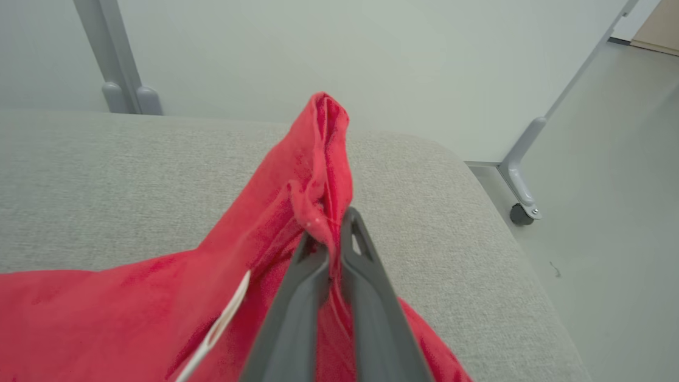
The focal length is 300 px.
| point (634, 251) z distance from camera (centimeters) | 87.1 |
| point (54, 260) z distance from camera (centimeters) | 19.8 |
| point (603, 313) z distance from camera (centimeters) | 72.4 |
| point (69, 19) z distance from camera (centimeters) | 48.9 |
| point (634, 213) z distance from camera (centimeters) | 94.3 |
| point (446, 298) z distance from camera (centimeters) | 24.7 |
